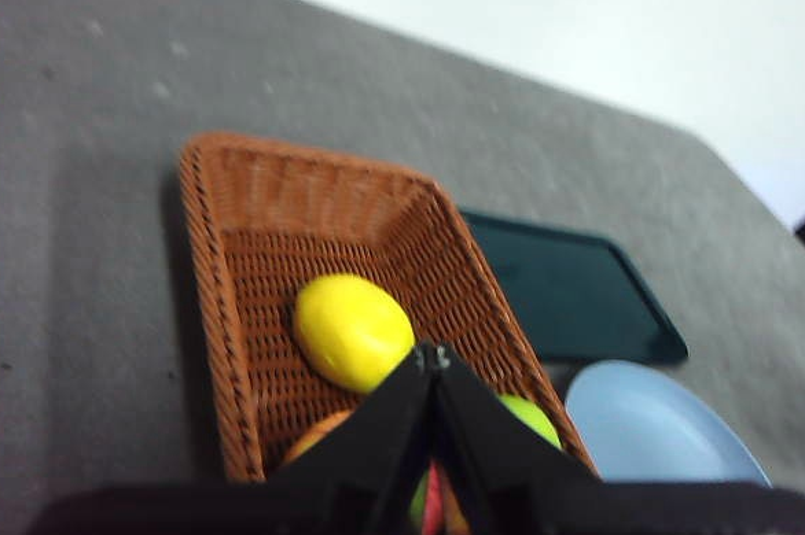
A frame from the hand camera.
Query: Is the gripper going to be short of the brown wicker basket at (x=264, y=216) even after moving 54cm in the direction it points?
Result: nope
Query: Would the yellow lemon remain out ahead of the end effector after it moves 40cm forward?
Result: nope
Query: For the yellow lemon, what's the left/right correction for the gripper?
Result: Close to 4.4cm to the left.
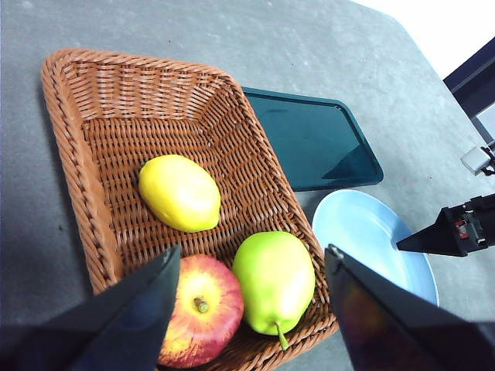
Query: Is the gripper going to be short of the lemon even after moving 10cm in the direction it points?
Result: yep
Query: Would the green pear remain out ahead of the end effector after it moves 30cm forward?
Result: nope
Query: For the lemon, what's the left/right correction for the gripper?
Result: Close to 6.1cm to the left.
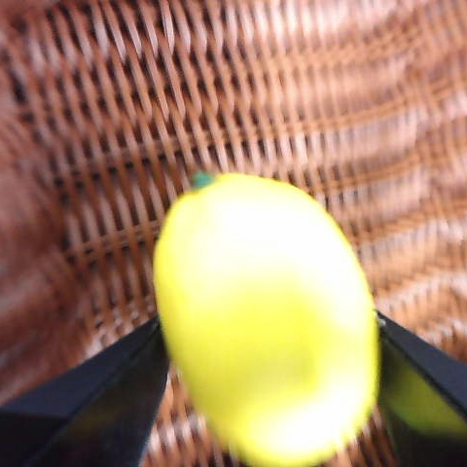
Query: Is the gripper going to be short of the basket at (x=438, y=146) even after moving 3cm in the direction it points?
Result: yep
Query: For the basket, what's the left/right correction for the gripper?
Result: Close to 6.1cm to the right.
